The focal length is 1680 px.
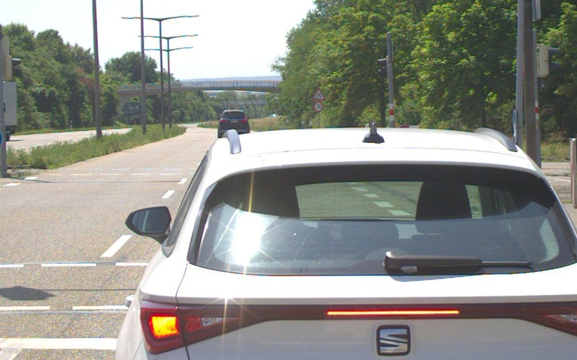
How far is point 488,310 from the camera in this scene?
15.7 feet

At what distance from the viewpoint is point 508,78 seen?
210 feet

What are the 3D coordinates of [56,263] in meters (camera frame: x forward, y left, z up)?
(16.74, 2.31, -0.83)

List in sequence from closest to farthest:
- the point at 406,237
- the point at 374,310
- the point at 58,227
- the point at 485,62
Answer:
the point at 374,310 → the point at 406,237 → the point at 58,227 → the point at 485,62

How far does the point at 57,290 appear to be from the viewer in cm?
1430

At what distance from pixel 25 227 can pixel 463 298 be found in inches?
681

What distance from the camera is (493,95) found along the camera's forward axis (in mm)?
64248

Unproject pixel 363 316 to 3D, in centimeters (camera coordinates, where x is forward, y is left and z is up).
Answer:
(476, -21, -38)

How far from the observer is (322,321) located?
4.79m

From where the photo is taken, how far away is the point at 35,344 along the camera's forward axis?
11.0 metres

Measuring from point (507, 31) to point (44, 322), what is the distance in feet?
174

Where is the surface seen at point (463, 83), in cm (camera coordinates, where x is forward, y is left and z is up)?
(6512, -680, 370)

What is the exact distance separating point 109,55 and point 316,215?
65565 mm

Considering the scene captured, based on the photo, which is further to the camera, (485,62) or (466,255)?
(485,62)

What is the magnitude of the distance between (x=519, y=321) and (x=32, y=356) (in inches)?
240

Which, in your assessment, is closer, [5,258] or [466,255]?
[466,255]

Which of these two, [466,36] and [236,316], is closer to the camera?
[236,316]

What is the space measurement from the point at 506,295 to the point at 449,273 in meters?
0.17

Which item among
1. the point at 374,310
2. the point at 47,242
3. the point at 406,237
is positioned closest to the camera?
the point at 374,310

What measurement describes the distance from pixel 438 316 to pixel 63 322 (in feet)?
25.2

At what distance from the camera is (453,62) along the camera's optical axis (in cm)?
6390

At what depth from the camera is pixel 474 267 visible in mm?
4879

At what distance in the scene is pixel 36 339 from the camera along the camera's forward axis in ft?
36.8
